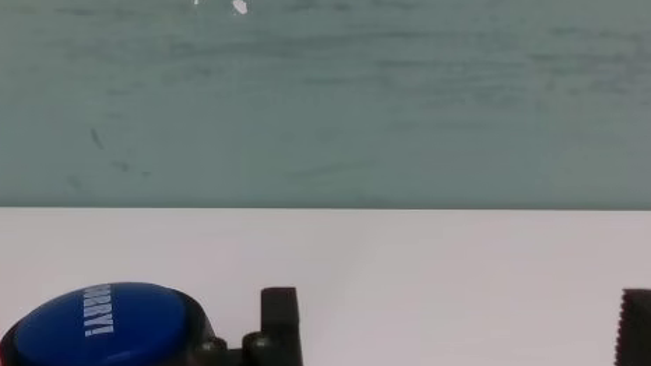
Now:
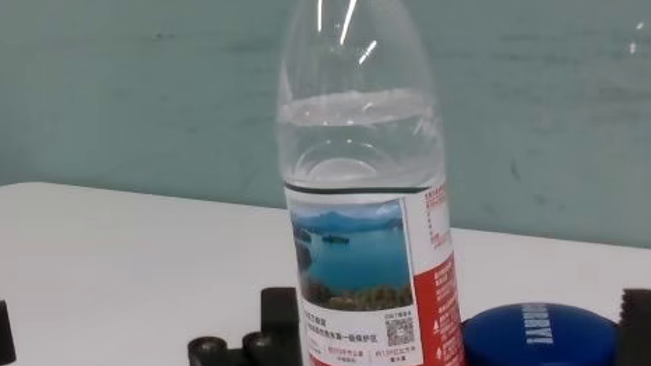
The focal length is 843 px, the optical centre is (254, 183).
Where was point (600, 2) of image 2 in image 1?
out of view
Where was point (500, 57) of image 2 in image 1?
[65, 12]
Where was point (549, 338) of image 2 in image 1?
[110, 326]
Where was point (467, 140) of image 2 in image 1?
[41, 107]
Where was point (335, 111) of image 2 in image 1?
out of view
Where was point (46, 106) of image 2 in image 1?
out of view
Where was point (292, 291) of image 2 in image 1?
out of view
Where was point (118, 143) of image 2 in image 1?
out of view
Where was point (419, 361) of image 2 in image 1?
out of view
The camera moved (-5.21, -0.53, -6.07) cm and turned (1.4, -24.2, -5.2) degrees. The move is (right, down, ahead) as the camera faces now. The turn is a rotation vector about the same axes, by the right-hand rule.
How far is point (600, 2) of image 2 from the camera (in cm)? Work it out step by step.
Same point in image 1: out of view, so can't triangulate
Estimated depth ~ 52.7 cm
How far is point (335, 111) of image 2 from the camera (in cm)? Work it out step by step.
Same point in image 1: out of view, so can't triangulate
Estimated depth ~ 30.0 cm
